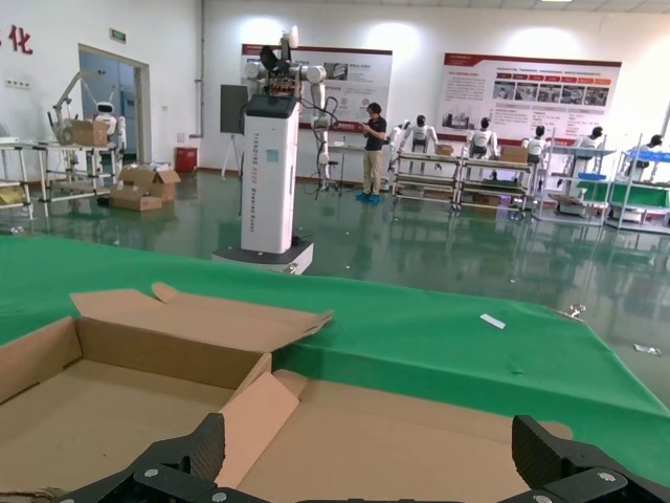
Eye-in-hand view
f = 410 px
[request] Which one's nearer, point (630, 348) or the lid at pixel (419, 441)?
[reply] The lid at pixel (419, 441).
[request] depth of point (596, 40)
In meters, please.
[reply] Somewhere near 5.630m.
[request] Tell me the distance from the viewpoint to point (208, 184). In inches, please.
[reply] 248.9in from the camera.
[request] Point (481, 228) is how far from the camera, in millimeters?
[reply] Point (481, 228) sits about 4890mm away.
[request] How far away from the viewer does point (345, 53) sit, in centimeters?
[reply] It's roughly 617.5cm from the lens.
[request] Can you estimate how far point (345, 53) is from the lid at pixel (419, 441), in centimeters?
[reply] They're about 661.3cm apart.
